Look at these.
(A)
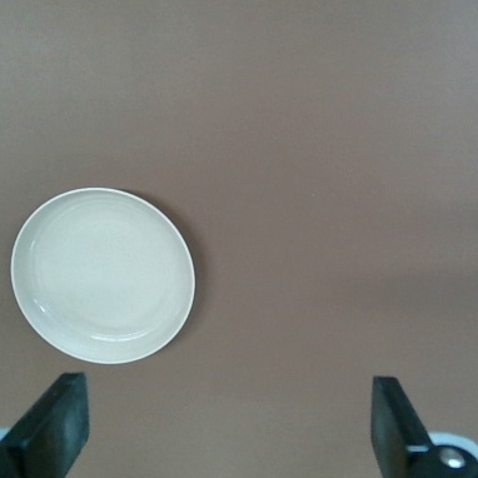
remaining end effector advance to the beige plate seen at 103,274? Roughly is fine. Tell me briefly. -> Close to 37 cm.
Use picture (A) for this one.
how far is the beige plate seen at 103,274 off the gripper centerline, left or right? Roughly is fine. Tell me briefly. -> About 17 cm left.
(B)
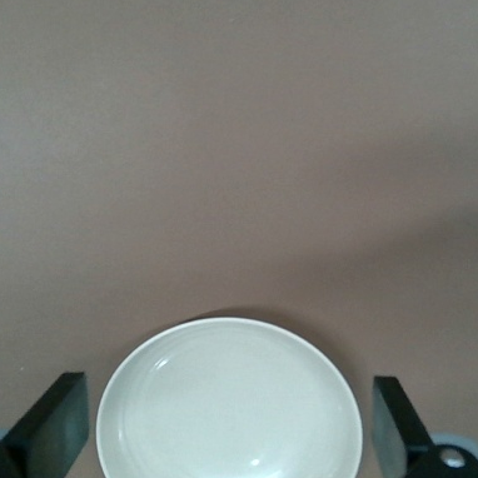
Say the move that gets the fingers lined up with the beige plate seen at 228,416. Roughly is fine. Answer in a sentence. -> Move 2 cm left and 12 cm down to align with the beige plate seen at 228,416.
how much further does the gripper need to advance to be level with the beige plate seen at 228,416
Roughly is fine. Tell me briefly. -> The beige plate seen at 228,416: 20 cm.
